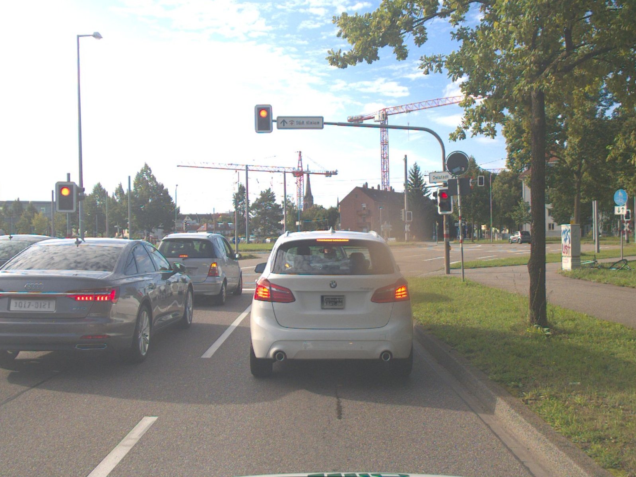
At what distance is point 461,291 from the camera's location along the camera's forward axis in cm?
1489

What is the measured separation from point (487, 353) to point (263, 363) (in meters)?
2.56

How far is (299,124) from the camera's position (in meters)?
24.1

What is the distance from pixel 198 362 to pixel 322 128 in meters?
17.2

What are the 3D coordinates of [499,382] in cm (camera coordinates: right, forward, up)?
(172, 607, -130)

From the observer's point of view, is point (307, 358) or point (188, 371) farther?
point (188, 371)

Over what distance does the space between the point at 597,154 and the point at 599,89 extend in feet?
69.5

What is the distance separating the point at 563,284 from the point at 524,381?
1136cm

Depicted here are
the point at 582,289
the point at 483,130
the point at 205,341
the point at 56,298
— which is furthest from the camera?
the point at 582,289

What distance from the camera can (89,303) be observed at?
6.97m

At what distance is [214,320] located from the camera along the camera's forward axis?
11.7 metres

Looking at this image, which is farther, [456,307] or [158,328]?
[456,307]

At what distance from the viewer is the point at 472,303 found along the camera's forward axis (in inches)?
489

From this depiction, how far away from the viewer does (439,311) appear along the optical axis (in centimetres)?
1147

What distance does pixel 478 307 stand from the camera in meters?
11.7

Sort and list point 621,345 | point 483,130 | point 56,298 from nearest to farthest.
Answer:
point 56,298
point 621,345
point 483,130

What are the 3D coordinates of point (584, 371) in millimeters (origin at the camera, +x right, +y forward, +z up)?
(2640, 6338, -1253)

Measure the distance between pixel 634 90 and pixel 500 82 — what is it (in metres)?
1.97

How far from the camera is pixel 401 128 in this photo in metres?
24.5

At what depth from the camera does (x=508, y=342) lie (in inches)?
313

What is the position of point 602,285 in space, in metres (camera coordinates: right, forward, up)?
(7.08, 15.90, -1.11)

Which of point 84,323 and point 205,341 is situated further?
point 205,341

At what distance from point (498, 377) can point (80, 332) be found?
433 centimetres
